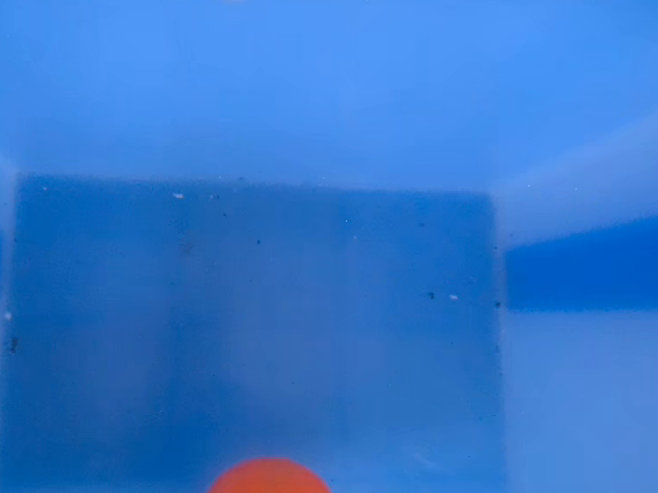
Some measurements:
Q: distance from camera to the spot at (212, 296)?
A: The spot at (212, 296) sits about 14.6 centimetres away.
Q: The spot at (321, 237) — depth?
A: It's roughly 15.2 centimetres from the lens.
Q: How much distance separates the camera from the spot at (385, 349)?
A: It's 15.3 centimetres away.
